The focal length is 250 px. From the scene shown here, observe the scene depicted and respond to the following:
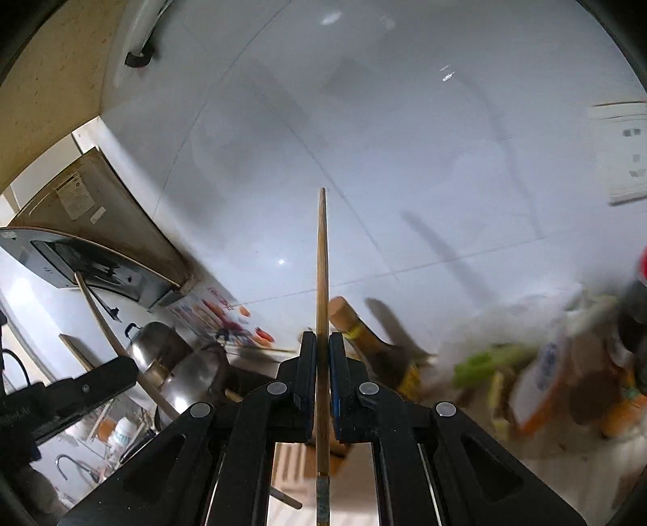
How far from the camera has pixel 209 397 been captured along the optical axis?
1.625 ft

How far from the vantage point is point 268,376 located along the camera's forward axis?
669mm

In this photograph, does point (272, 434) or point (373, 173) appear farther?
point (373, 173)

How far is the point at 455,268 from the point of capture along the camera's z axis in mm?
235

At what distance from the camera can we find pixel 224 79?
0.184 metres

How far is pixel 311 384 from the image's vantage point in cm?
8.2

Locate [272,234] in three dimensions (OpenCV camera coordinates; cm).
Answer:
(-6.6, -5.4, 32.8)

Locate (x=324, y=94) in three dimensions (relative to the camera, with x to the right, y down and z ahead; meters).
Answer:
(0.002, -0.150, 0.169)

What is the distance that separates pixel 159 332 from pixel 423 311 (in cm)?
94.0

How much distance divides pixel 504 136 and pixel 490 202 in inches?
2.38

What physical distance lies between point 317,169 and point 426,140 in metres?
0.108

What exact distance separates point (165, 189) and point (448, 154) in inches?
17.22

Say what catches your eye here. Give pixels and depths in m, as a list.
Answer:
- pots [162, 348]: 0.772 m

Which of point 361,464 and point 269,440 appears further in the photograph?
point 361,464

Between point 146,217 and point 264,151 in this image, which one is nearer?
point 264,151

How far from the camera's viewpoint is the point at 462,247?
0.214 meters

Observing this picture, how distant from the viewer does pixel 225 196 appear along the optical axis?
1.031ft

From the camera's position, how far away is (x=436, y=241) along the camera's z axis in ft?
0.739
